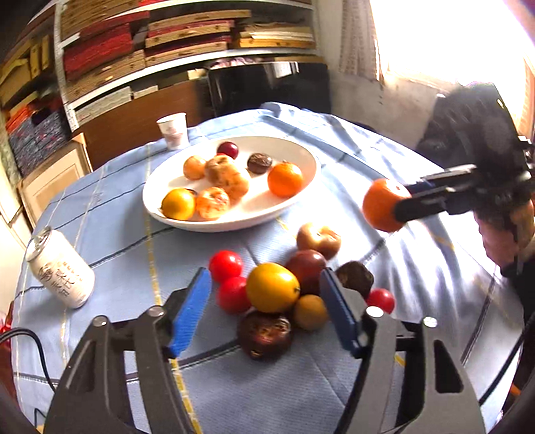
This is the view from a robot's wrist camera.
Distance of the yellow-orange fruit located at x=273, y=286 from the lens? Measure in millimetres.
131 mm.
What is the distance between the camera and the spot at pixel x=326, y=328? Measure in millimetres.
143 mm.
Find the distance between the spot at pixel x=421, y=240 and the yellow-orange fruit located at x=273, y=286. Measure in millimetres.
196 mm.
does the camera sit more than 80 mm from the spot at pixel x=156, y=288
Yes.
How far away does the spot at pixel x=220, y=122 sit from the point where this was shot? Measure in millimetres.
569 mm.
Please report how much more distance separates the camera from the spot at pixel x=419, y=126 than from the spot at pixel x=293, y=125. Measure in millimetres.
503 mm.
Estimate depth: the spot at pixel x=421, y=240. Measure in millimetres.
196 mm.
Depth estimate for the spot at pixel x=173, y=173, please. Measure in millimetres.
323 mm.
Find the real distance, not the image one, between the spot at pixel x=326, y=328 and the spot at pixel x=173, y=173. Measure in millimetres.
321 mm.
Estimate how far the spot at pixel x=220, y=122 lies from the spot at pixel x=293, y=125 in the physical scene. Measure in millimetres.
240 mm.
